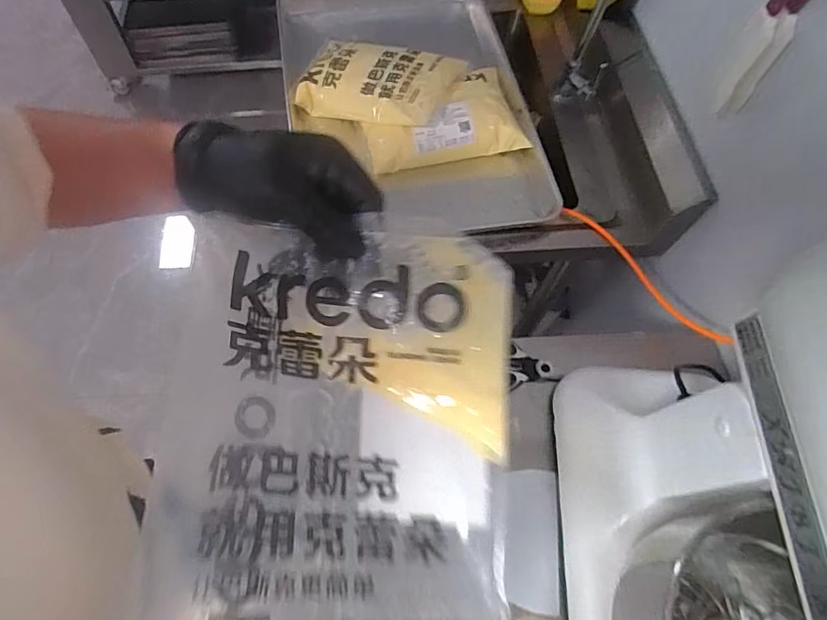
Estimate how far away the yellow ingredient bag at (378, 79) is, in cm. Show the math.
Opposite edges: (301, 76), (449, 93)
True span: about 25.4 cm
Span in pixels = sqrt((449 - 301)^2 + (93 - 76)^2) = 149 px
Focal length: about 510 px
Distance from the camera = focal length * true span / span in pixels = 510 * 25.4 / 149 = 86.9 cm
